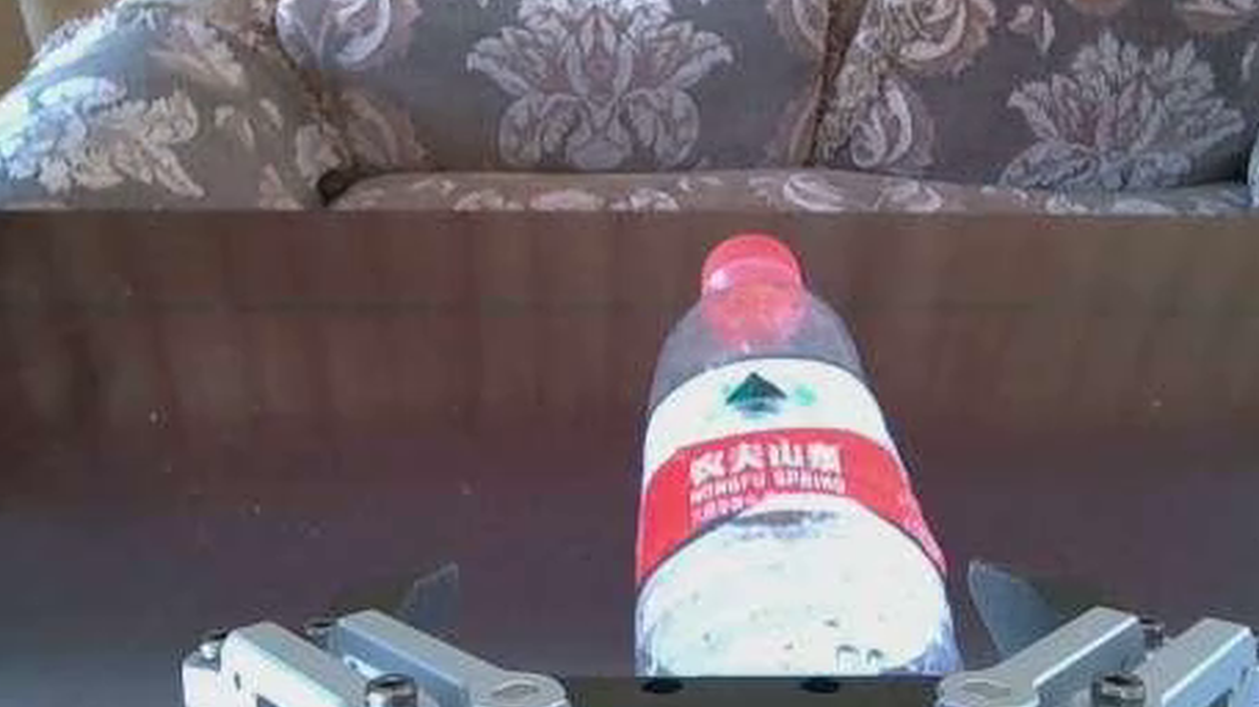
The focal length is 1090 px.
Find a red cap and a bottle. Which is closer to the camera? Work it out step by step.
Red cap: pixel (752, 277), depth ≈ 33.6 cm
Bottle: pixel (788, 553), depth ≈ 22.6 cm
Depths: 22.6 < 33.6
Closer: bottle
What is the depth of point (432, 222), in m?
0.46
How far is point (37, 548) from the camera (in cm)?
29.8
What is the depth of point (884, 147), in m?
1.37
